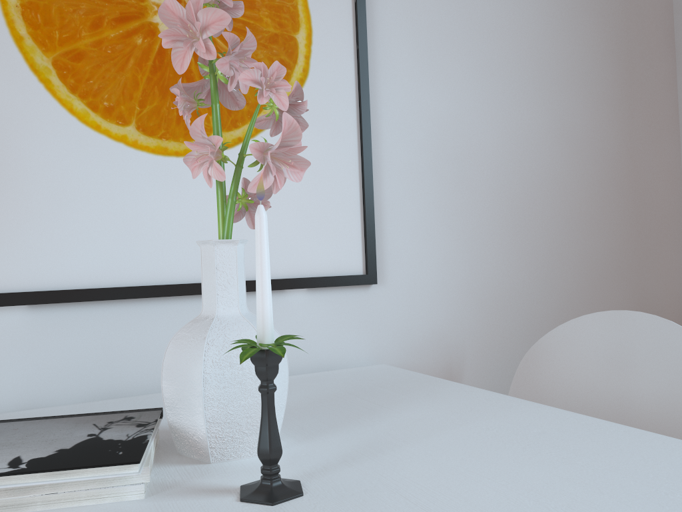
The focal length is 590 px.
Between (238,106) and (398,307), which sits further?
(398,307)

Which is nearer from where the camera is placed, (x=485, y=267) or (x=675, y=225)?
(x=485, y=267)

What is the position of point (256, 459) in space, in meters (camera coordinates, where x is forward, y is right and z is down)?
(0.64, -0.07, 0.23)

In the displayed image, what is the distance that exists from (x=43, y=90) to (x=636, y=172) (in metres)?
1.46

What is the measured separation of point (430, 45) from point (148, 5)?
62 centimetres

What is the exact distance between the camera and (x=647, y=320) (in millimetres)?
1059

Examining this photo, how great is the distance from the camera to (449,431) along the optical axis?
714 mm

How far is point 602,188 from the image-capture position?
155cm

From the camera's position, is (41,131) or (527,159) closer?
(41,131)

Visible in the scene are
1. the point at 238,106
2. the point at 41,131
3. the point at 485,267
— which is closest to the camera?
the point at 238,106

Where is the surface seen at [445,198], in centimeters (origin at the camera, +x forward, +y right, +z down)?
(132, 27, -11)

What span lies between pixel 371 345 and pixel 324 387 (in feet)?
0.83

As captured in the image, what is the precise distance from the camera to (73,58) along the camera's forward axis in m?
0.98

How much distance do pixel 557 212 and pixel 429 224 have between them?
0.39m

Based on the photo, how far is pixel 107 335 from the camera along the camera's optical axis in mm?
998

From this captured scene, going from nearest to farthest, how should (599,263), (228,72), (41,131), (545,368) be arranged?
(228,72)
(41,131)
(545,368)
(599,263)

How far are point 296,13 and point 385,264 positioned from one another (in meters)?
0.54

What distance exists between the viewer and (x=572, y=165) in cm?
150

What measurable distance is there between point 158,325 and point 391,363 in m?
0.49

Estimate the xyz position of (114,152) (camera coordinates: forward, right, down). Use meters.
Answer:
(1.00, -0.36, -0.16)

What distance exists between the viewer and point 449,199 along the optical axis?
1327 mm

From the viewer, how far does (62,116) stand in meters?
0.97

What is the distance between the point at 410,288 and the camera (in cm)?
127
